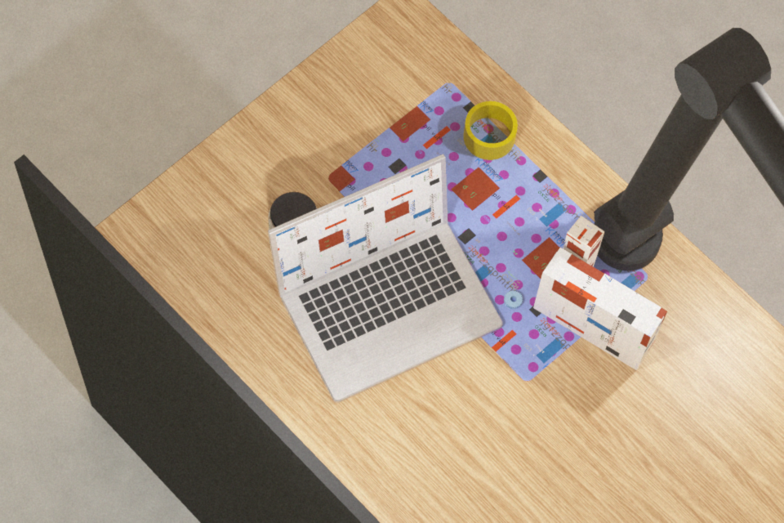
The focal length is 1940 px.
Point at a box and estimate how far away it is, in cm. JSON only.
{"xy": [599, 308], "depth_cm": 315.5}
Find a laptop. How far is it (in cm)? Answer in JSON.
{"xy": [380, 281], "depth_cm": 330.6}
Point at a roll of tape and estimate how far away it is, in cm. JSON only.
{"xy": [492, 113], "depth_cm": 343.7}
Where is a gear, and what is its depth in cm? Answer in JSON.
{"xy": [515, 296], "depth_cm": 330.8}
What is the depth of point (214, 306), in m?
3.291
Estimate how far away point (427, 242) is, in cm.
333.7
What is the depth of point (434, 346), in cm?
326.2
